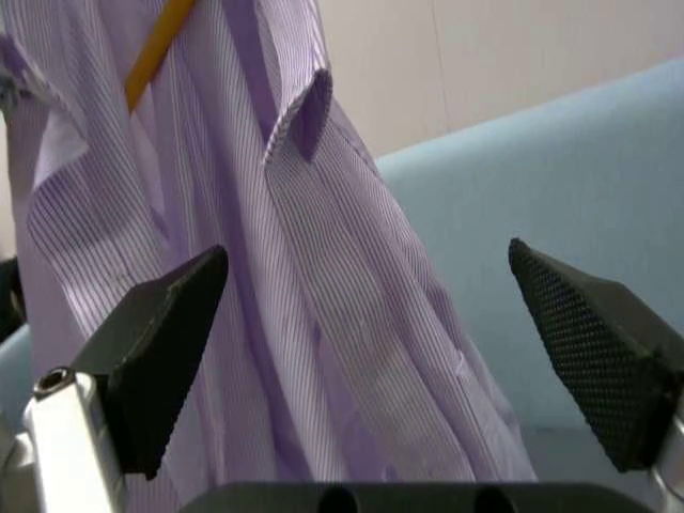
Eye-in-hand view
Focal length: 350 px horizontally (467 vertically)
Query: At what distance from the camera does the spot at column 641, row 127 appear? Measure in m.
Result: 0.443 m, roughly.
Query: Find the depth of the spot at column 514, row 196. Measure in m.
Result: The camera is 0.536 m from the spot at column 514, row 196.
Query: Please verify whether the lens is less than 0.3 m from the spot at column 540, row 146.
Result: No.
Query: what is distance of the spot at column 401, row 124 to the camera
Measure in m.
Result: Somewhere near 0.684 m.
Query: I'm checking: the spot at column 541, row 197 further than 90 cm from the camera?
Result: No.
